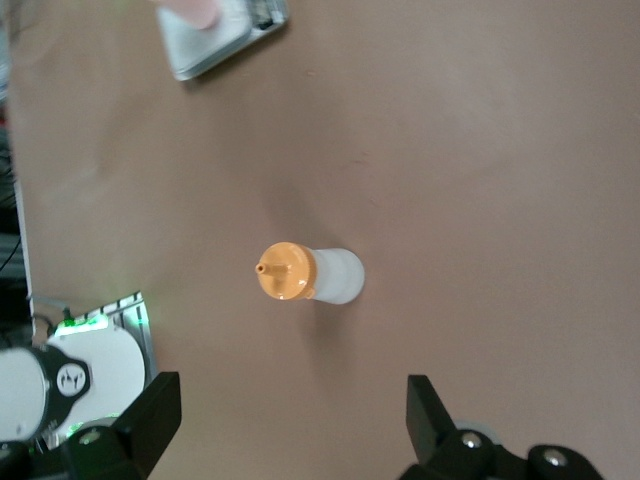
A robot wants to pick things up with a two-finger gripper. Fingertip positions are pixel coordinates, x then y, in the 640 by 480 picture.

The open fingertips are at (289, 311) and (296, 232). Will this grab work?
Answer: Yes

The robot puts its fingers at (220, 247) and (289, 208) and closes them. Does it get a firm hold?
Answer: No

